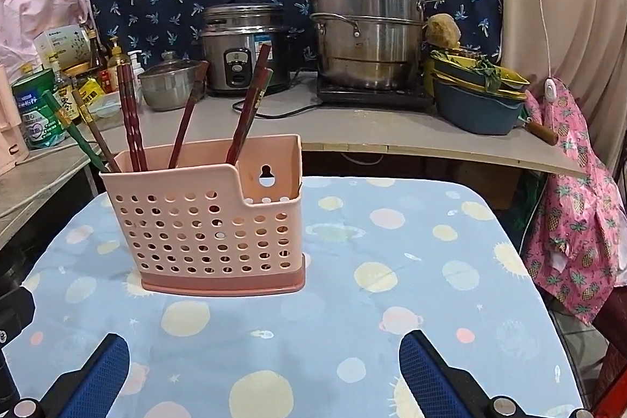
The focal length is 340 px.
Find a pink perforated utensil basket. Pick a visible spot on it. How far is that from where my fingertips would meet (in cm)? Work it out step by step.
Where the fingertips would meet: at (267, 336), depth ~ 12.9 cm
Pink perforated utensil basket: at (207, 226), depth ~ 29.9 cm
Forward = object depth - fingertip depth = 29.9 - 12.9 = 17.0 cm
Right of the fingertips ~ -5.3 cm
Down from the fingertips ~ -5.3 cm
Distance = sqrt(forward**2 + right**2 + down**2) = sqrt(17.0**2 + (-5.3)**2 + (-5.3)**2) = 18.6 cm
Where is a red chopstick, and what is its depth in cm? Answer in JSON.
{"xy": [197, 87], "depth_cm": 29.3}
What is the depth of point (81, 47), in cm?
93.4
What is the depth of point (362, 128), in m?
0.612
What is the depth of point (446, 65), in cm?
55.7
